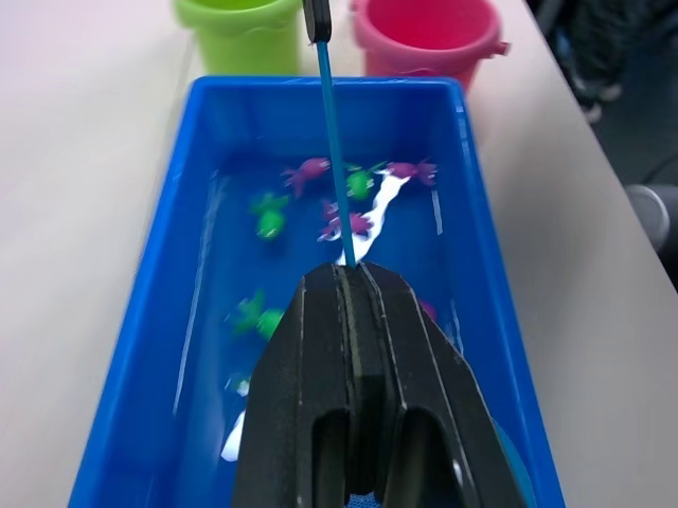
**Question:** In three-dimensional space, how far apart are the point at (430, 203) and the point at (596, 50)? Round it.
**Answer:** Approximately 1.20 m.

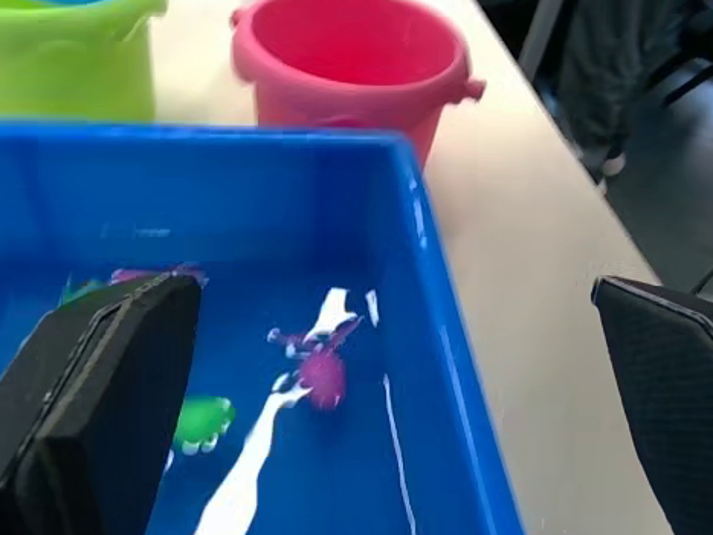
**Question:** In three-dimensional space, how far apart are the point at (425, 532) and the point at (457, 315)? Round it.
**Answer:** Approximately 0.07 m.

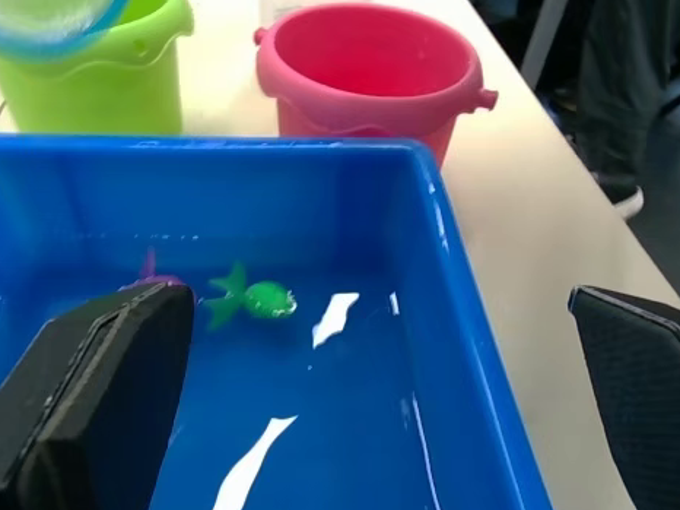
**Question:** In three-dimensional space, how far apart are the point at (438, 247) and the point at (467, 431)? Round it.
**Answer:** Approximately 0.06 m.

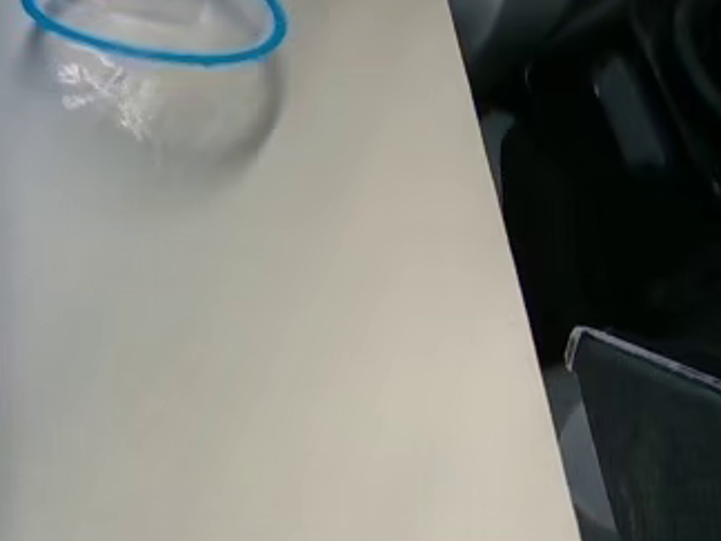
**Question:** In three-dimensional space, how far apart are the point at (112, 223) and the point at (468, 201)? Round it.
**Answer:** Approximately 0.10 m.

